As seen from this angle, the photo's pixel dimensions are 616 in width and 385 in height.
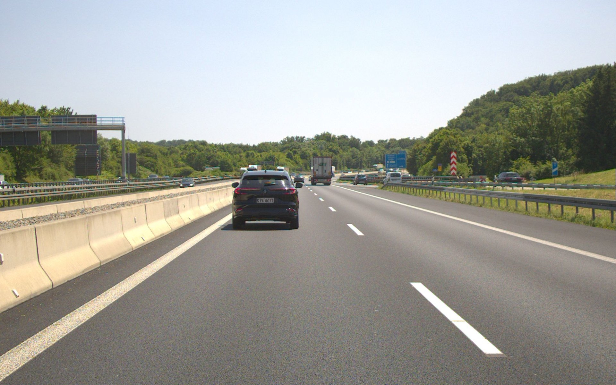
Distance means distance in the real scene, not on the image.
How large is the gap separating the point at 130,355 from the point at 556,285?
25.0 ft

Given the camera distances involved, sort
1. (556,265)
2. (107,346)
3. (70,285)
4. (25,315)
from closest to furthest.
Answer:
(107,346)
(25,315)
(70,285)
(556,265)

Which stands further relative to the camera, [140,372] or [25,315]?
[25,315]

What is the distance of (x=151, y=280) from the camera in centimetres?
1534

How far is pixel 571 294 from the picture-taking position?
44.8 feet

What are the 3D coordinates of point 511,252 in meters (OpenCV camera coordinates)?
(3.87, 1.20, 20.68)

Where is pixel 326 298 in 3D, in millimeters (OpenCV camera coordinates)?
(251, 1314, 13251)

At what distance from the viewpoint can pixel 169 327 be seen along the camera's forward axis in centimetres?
1071

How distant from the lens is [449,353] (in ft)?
30.3

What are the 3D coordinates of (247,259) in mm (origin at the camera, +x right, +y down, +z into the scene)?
(-1004, 1209, 18860)

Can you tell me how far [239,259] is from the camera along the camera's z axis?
1884 centimetres

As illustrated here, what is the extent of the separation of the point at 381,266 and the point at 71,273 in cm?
481

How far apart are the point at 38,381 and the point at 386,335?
3.49m

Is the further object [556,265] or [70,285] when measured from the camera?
[556,265]

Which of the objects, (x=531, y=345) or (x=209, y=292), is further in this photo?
(x=209, y=292)

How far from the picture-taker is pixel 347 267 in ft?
57.4

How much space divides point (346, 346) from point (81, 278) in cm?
676

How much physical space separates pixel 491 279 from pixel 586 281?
4.35 feet

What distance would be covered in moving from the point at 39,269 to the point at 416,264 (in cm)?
684

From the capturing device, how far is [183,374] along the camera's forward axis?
8274 mm

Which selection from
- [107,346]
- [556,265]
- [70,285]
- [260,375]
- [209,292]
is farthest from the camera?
[556,265]

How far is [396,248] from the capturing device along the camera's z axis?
21.8 metres

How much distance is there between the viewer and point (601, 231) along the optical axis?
28.1 m
